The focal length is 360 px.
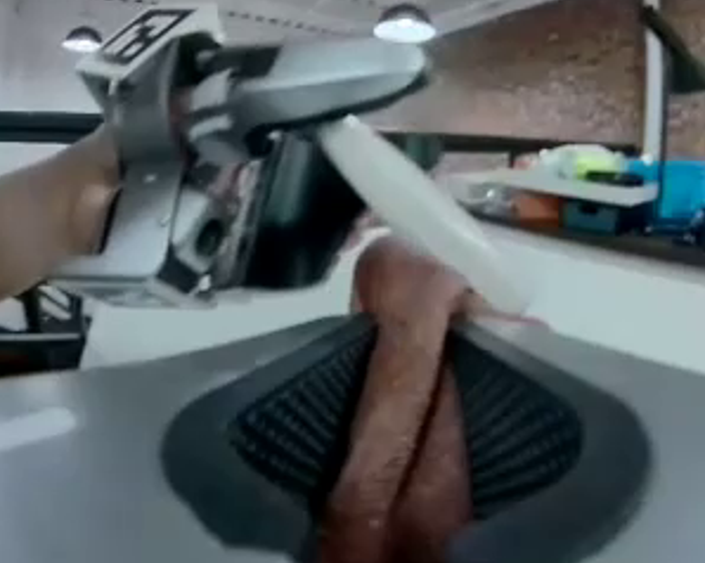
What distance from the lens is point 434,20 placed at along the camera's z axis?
340.8 cm

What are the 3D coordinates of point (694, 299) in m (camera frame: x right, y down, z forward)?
(0.400, 0.058, 0.331)

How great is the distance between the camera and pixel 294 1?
3.67 m

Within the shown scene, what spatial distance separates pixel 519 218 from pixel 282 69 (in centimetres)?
87.0

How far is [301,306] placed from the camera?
42.7 centimetres

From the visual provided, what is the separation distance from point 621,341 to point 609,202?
1.631 ft

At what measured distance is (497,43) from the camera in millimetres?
2937

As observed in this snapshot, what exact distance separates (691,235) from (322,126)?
0.77 m

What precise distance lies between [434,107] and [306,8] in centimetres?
222.8

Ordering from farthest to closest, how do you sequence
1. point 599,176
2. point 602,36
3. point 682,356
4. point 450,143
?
point 602,36, point 450,143, point 599,176, point 682,356

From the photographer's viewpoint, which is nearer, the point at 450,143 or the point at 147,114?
the point at 147,114

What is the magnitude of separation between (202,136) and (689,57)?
0.94m

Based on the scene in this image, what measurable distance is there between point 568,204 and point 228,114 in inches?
31.49

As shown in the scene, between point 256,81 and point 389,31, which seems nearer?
point 256,81

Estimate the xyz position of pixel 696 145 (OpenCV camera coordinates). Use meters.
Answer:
(2.398, -0.738, 1.680)

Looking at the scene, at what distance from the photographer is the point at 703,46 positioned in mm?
1355

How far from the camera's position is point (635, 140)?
2.08 metres

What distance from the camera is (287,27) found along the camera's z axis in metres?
4.93

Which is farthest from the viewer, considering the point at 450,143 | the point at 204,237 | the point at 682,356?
the point at 450,143

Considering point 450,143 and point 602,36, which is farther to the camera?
point 602,36

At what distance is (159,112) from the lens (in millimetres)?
136

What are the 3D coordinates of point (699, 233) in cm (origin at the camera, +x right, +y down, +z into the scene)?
(64.8, -3.4, 49.9)

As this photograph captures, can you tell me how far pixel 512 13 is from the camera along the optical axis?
8.718ft
